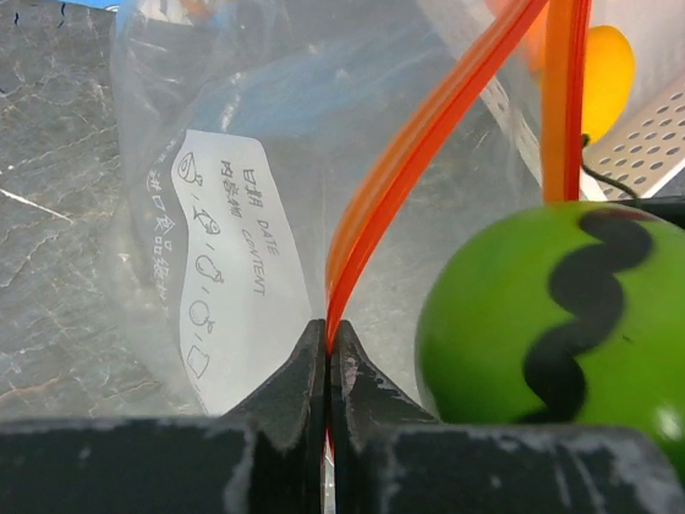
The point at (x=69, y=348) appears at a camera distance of 338 millimeters.
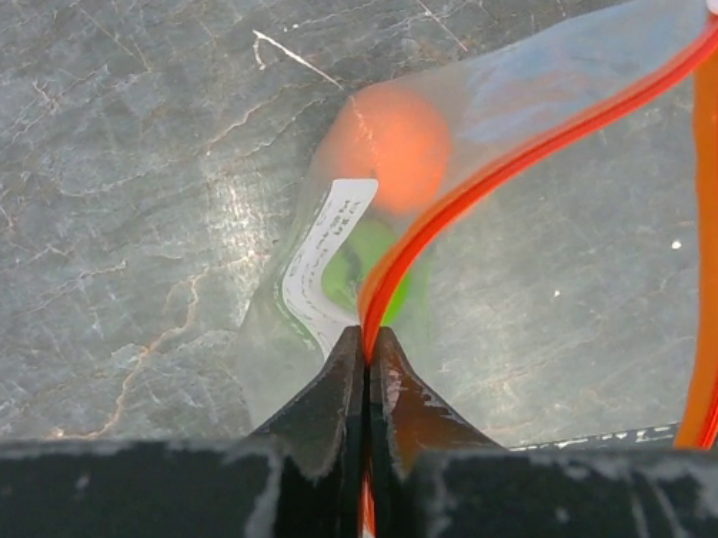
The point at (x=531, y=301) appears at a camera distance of 417 millimeters.
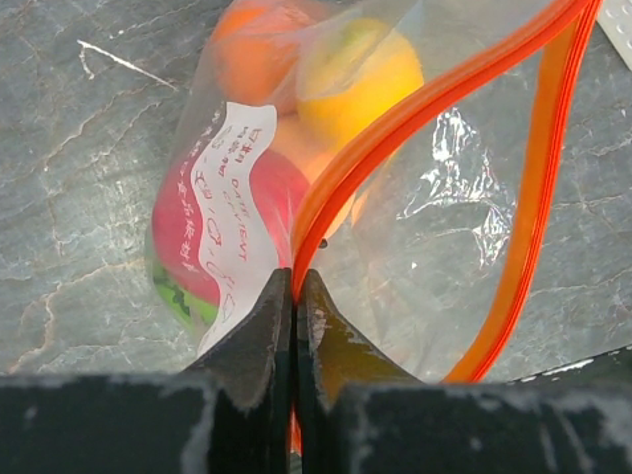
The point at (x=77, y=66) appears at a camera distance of 326 millimeters.
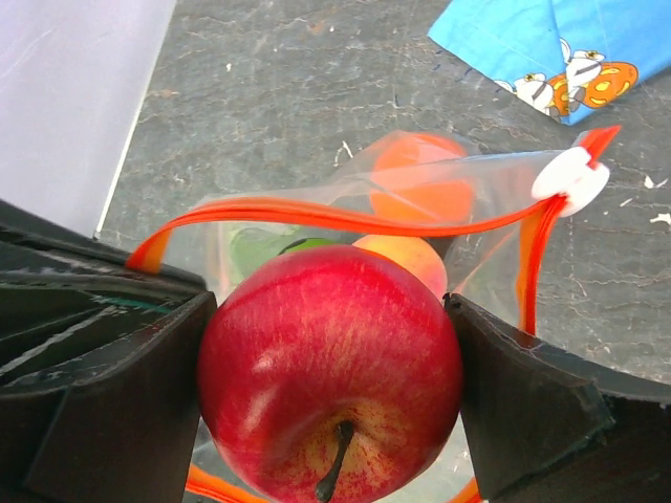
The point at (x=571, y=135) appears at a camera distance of 291 millimeters.
